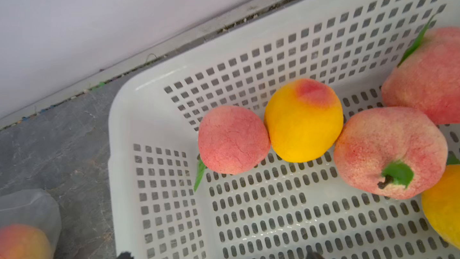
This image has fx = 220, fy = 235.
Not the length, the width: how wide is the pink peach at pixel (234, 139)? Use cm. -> Close to 6.9 cm.
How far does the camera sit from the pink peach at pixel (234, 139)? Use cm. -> 19.1 cm.
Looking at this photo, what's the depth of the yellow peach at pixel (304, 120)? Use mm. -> Around 181 mm.
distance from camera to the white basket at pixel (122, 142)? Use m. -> It's 0.184 m away.
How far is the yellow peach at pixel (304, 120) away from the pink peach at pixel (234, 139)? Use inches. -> Around 2.4 in, point to point.
